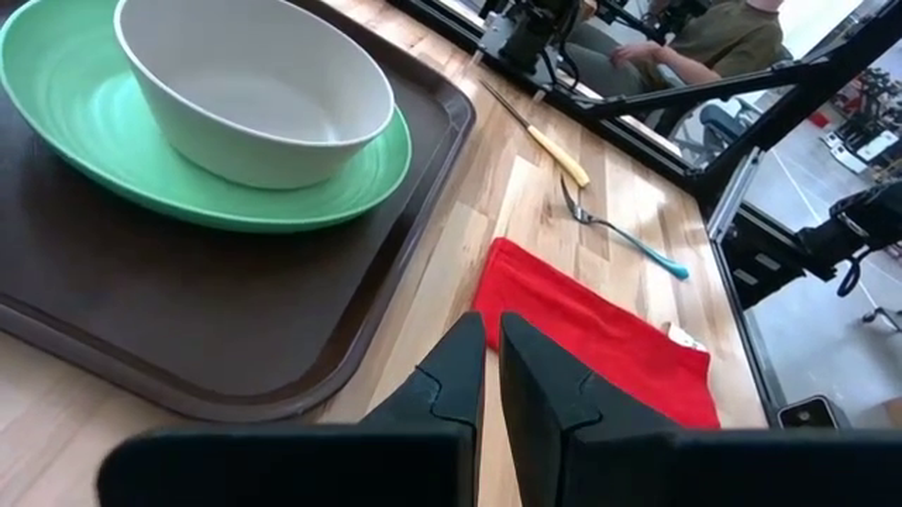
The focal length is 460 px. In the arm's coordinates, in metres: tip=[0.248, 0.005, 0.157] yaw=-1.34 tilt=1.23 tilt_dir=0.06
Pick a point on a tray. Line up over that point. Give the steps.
Tray: at (217, 318)
Where the gripper would land: below the image
Error right in the image ≈ -0.079 m
Error up in the image ≈ 0.093 m
Image right, in the arm's axes = (cos(yaw), sin(yaw)) = (cos(-1.34), sin(-1.34)) = (0.229, -0.973)
Image up, in the arm's axes = (-sin(yaw), cos(yaw)) = (0.973, 0.229)
Move = error right × image right + error up × image up = -0.079 × (0.229, -0.973) + 0.093 × (0.973, 0.229) = (0.072, 0.098) m
New position = tip + move = (0.248, 0.005) + (0.072, 0.098) = (0.320, 0.103) m
Length of the move = √(0.072² + 0.098²) = 0.122 m
Lined up already (within 0.02 m)? 0.122 ≥ 0.02, so no
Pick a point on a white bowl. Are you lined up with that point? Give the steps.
White bowl: at (268, 90)
Where the gripper would land: below the image
Error right in the image ≈ -0.118 m
Error up in the image ≈ 0.290 m
Image right, in the arm's axes = (cos(yaw), sin(yaw)) = (cos(-1.34), sin(-1.34)) = (0.229, -0.973)
Image up, in the arm's axes = (-sin(yaw), cos(yaw)) = (0.973, 0.229)
Move = error right × image right + error up × image up = -0.118 × (0.229, -0.973) + 0.290 × (0.973, 0.229) = (0.255, 0.181) m
New position = tip + move = (0.248, 0.005) + (0.255, 0.181) = (0.503, 0.186) m
Length of the move = √(0.255² + 0.181²) = 0.313 m
Lined up (within 0.02 m)? 0.313 ≥ 0.02, so no
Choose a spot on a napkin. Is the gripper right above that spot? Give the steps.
Napkin: at (656, 368)
Where the gripper would land: below the image
Error right in the image ≈ 0.258 m
Error up in the image ≈ 0.162 m
Image right, in the arm's axes = (cos(yaw), sin(yaw)) = (cos(-1.34), sin(-1.34)) = (0.229, -0.973)
Image up, in the arm's axes = (-sin(yaw), cos(yaw)) = (0.973, 0.229)
Move = error right × image right + error up × image up = 0.258 × (0.229, -0.973) + 0.162 × (0.973, 0.229) = (0.217, -0.214) m
New position = tip + move = (0.248, 0.005) + (0.217, -0.214) = (0.465, -0.209) m
Length of the move = √(0.217² + (-0.214)²) = 0.305 m
Lined up (within 0.02 m)? 0.305 ≥ 0.02, so no
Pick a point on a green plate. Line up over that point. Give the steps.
Green plate: at (71, 85)
Where the gripper would land: below the image
Error right in the image ≈ -0.215 m
Error up in the image ≈ 0.212 m
Image right, in the arm's axes = (cos(yaw), sin(yaw)) = (cos(-1.34), sin(-1.34)) = (0.229, -0.973)
Image up, in the arm's axes = (-sin(yaw), cos(yaw)) = (0.973, 0.229)
Move = error right × image right + error up × image up = -0.215 × (0.229, -0.973) + 0.212 × (0.973, 0.229) = (0.157, 0.258) m
New position = tip + move = (0.248, 0.005) + (0.157, 0.258) = (0.405, 0.263) m
Length of the move = √(0.157² + 0.258²) = 0.302 m
Lined up already (within 0.02 m)? 0.302 ≥ 0.02, so no
